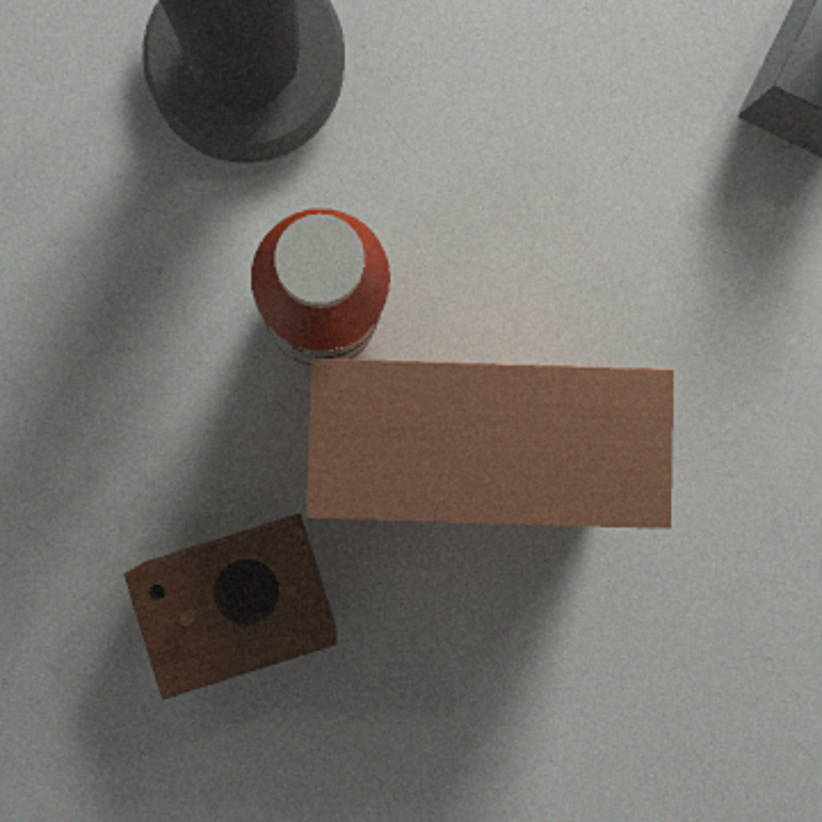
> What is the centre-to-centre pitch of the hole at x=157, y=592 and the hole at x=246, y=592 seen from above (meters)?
0.036 m
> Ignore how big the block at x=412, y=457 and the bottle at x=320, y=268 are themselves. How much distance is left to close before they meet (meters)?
0.005 m
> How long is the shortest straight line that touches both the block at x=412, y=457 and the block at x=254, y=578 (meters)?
0.006 m
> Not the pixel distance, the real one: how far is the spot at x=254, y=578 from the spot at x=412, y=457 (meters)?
0.127 m
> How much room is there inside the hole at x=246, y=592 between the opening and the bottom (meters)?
0.036 m
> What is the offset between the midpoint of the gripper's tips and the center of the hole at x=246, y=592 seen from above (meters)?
0.047 m
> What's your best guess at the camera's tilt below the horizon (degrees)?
85°
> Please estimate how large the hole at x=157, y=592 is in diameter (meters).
0.007 m
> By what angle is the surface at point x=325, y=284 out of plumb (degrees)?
90°
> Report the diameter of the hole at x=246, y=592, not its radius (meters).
0.027 m
